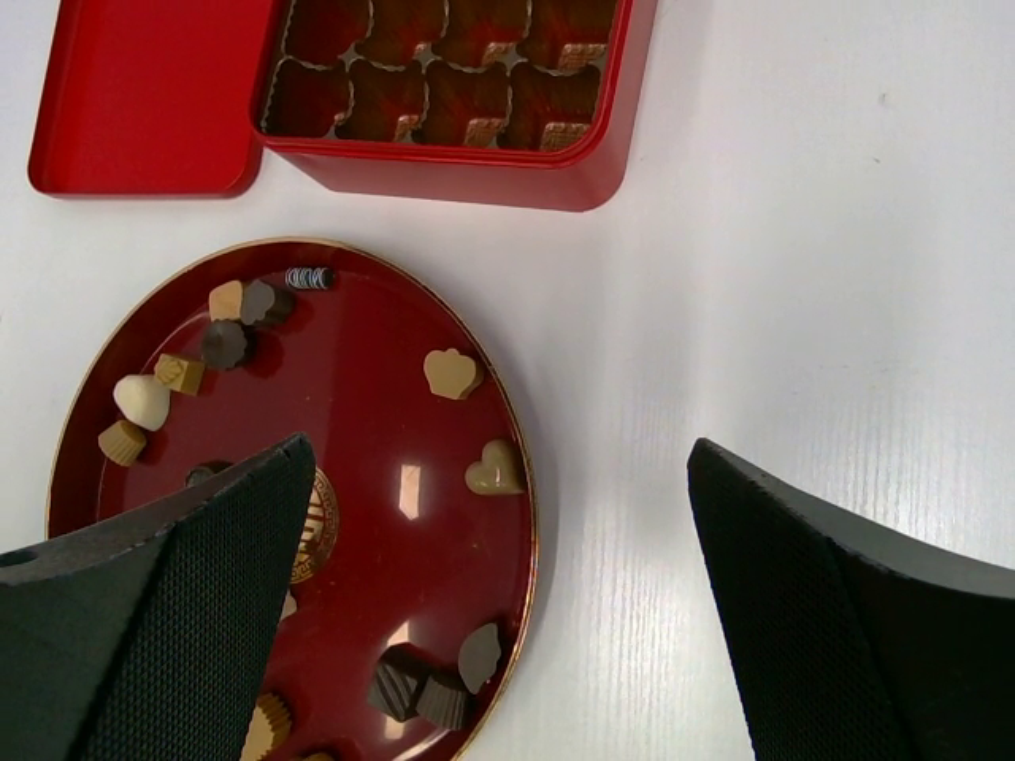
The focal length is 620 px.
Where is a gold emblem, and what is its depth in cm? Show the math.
Location: (319, 538)
Edge pixels: (308, 577), (331, 483)
Apparent size = sqrt((331 - 308)**2 + (577 - 483)**2) = 97 px
Actual size ~ 5.1 cm
Distance from the camera = focal length * actual size / apparent size = 620 * 5.1 / 97 = 32.6 cm
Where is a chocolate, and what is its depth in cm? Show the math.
Location: (227, 344)
Edge pixels: (202, 345), (254, 345)
Apparent size = 254 - 202 = 52 px
Actual size ~ 3.0 cm
Distance from the camera = focal length * actual size / apparent size = 620 * 3.0 / 52 = 35.8 cm
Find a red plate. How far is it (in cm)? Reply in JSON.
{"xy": [432, 562], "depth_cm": 31.0}
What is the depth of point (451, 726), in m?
0.282
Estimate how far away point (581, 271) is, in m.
0.307
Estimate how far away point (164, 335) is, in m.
0.377
